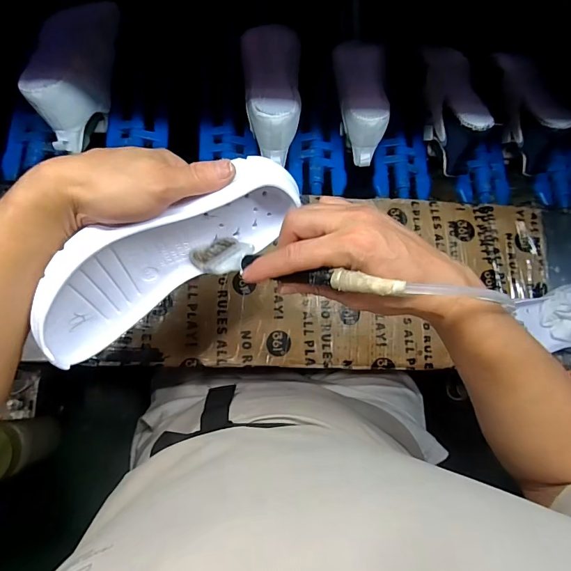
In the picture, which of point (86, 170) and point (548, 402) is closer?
point (86, 170)

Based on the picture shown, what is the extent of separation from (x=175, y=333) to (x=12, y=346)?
24.7cm

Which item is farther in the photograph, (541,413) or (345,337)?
(345,337)

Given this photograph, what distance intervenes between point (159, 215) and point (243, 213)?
0.074 metres

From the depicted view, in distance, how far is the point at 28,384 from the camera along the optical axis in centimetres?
53.5

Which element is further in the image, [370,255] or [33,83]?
[33,83]

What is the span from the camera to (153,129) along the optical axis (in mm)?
621

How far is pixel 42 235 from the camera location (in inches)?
10.51

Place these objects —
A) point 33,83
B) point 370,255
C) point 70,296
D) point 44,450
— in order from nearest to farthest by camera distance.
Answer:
point 370,255, point 70,296, point 33,83, point 44,450

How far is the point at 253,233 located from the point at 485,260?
0.385 meters

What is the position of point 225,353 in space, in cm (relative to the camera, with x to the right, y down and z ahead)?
(-7.9, 8.9, 52.3)

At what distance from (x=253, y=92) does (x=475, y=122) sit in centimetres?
31.6

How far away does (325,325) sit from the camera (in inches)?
21.49

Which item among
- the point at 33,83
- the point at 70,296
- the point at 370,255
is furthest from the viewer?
the point at 33,83

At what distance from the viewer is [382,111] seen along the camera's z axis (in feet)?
1.865

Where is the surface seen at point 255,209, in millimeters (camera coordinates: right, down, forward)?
(-27, -67, 352)

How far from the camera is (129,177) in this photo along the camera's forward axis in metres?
0.272

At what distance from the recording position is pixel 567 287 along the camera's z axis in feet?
1.899

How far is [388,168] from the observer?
0.646 metres

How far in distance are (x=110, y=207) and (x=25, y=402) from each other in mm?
404

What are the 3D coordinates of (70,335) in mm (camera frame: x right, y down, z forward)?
(-168, 39, 313)

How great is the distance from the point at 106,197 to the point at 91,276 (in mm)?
69

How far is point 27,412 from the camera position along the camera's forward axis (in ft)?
1.766
